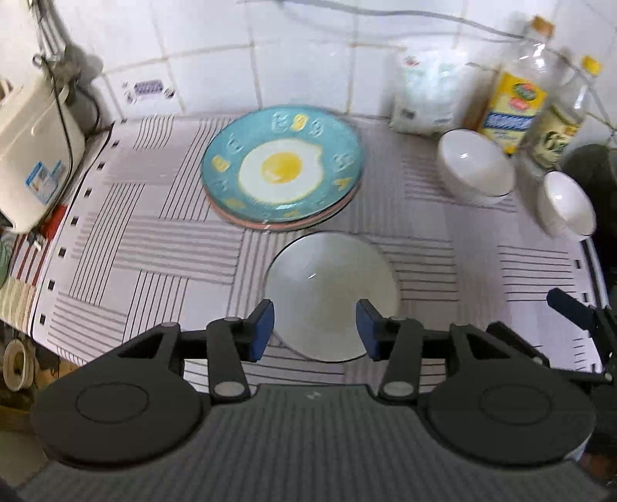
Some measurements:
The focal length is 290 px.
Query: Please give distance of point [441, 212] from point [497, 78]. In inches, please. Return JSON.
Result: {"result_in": 10.1}
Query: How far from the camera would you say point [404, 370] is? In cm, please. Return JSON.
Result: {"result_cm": 6.7}
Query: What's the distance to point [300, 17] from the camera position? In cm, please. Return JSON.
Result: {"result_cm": 31.1}
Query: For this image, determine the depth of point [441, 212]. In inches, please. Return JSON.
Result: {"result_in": 14.2}
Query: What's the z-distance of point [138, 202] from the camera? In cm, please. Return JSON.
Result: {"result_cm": 37.3}
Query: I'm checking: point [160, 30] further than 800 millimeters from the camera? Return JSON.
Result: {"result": false}
